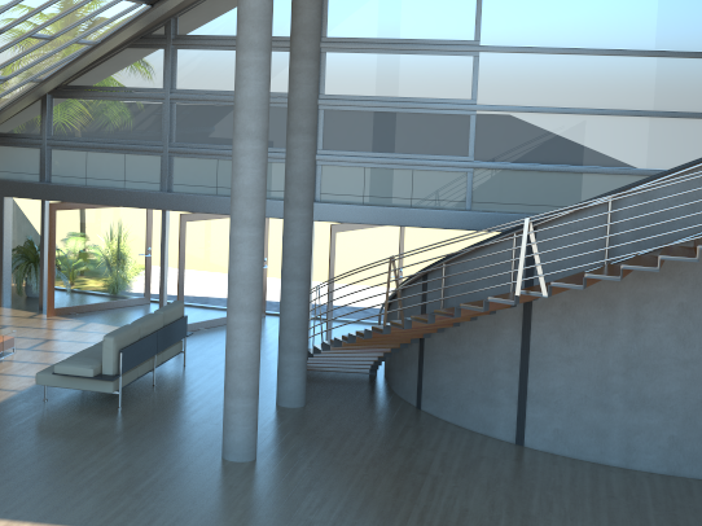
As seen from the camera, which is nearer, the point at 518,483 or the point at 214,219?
the point at 518,483

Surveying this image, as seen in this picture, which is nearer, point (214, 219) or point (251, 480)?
point (251, 480)

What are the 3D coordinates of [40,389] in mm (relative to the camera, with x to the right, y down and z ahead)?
(-4048, 1655, 14813)

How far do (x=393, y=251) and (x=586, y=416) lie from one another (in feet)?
22.6

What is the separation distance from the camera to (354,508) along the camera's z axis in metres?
11.3

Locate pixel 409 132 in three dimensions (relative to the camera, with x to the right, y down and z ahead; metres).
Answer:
(0.91, -2.03, 17.99)

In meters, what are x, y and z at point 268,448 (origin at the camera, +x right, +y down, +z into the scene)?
(-0.93, 2.07, 12.94)

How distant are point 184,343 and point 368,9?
5916 millimetres

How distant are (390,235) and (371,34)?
3.47 m

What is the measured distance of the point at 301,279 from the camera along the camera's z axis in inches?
569

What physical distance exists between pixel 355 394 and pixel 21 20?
21.8 ft

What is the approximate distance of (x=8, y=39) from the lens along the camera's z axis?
15.2 meters

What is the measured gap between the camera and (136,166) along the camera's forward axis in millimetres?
19078

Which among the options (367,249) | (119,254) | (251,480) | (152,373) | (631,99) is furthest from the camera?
(119,254)

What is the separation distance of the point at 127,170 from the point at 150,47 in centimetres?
211

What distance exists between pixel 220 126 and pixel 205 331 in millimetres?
3401

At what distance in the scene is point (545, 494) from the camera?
12.0m

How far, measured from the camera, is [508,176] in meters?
17.9

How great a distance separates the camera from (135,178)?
19.1 meters

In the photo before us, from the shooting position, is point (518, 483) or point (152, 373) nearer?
point (518, 483)

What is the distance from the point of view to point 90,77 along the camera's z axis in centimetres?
1919

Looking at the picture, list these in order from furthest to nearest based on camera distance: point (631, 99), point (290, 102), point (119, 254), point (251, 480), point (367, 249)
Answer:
point (119, 254), point (367, 249), point (631, 99), point (290, 102), point (251, 480)

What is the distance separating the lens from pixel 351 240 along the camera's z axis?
60.3 ft
